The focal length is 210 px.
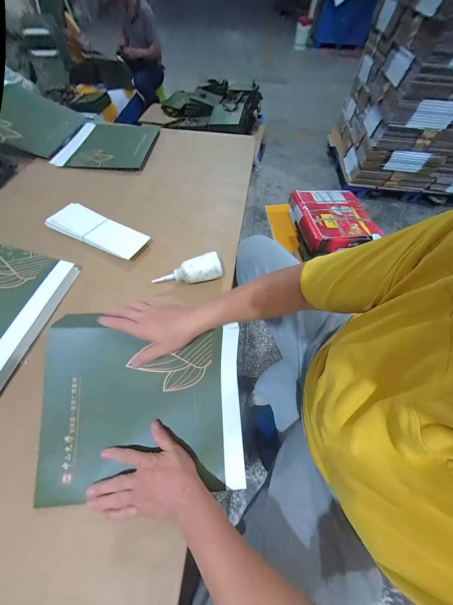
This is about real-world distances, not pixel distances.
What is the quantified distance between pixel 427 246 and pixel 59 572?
60.8 cm

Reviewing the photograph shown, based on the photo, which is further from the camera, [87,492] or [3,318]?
[3,318]

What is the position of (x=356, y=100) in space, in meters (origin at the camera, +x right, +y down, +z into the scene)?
(1.185, -1.839, 1.930)

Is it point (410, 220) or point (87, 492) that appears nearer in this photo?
point (87, 492)

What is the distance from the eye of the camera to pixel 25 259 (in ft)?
1.585

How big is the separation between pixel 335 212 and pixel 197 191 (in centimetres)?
104.1

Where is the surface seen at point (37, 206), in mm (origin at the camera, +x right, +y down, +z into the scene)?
(-581, -295, 647)

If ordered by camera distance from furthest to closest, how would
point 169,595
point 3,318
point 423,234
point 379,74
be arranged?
1. point 379,74
2. point 3,318
3. point 169,595
4. point 423,234

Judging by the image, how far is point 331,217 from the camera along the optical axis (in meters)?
1.261

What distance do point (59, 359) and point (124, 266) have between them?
276 millimetres

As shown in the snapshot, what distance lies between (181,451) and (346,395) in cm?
27.0

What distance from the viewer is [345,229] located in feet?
4.006

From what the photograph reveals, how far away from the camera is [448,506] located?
0.487 ft

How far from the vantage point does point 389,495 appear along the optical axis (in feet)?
0.585

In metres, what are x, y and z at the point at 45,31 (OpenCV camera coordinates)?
(-1.279, -1.920, 1.496)

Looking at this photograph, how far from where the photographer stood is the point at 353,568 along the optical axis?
285 mm

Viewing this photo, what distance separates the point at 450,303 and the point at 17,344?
25.93 inches

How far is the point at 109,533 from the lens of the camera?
336mm

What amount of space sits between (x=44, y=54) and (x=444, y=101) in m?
2.716

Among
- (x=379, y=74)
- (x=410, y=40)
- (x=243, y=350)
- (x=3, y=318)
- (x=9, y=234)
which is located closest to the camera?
(x=3, y=318)

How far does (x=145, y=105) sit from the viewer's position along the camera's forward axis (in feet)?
6.426

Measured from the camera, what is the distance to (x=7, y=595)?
0.911 feet

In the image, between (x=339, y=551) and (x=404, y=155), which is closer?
(x=339, y=551)
